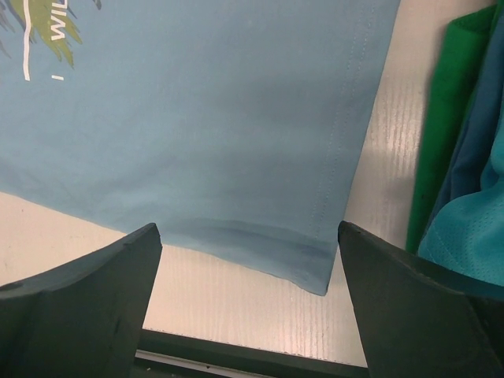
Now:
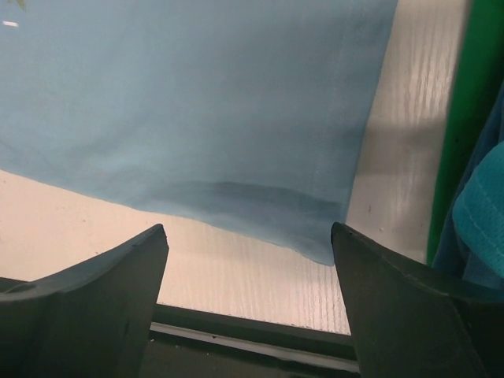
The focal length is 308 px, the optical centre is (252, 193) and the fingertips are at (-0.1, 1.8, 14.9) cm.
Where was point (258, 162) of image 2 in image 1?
[263, 205]
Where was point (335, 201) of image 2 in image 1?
[327, 241]
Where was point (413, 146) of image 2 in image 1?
[389, 199]
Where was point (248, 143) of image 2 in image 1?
[255, 188]
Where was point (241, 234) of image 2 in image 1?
[244, 266]
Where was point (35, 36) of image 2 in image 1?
[78, 88]
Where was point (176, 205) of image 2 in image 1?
[186, 238]
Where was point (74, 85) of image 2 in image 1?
[106, 130]
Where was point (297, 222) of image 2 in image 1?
[294, 257]
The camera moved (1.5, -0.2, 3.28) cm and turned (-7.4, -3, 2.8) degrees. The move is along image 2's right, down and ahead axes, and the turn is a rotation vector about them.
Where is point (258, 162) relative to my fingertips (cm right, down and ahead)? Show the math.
Match in image 1: (263, 205)
Lens distortion: small
Without the rotation = (263, 205) rotated by (7.4, 3, -2.8) degrees = (279, 164)
Disparity in x = 279 − 258 = 21 px
Pixels from centre = 279 − 252 = 27 px
Depth = (focal length × move right − pixels from centre × move ahead) ÷ disparity = (308 × 1.5 − 27 × 3.28) ÷ 21 = (462 − 88.56) ÷ 21 = 373.44 ÷ 21 = 17.8 cm
Right of the camera = (x − centre x) × depth ÷ focal length = (258 − 252) × 17.8 ÷ 308 = 0.3 cm
Down from the camera = (y − centre y) × depth ÷ focal length = (162 − 193) × 17.8 ÷ 308 = -1.8 cm
From the fingertips = (right, down, depth) − fingertips = (0.3, -1.8, 17.8) − (-0.1, 1.8, 14.9) = (0.4, -3.6, 2.9) cm
Between the fingers? no
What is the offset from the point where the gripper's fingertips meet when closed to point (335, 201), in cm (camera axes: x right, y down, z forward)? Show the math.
Match in image 1: (327, 241)
Lens distortion: small, but the point shifts too little to triangulate reliably
Estimated depth ≈ 17.4 cm
Right of the camera = (x − centre x) × depth ÷ focal length = (335 − 252) × 17.4 ÷ 308 = 4.7 cm
Down from the camera = (y − centre y) × depth ÷ focal length = (201 − 193) × 17.4 ÷ 308 = 0.5 cm
From the fingertips = (right, down, depth) − fingertips = (4.7, 0.5, 17.4) − (-0.1, 1.8, 14.9) = (4.8, -1.3, 2.5) cm
Between the fingers? no
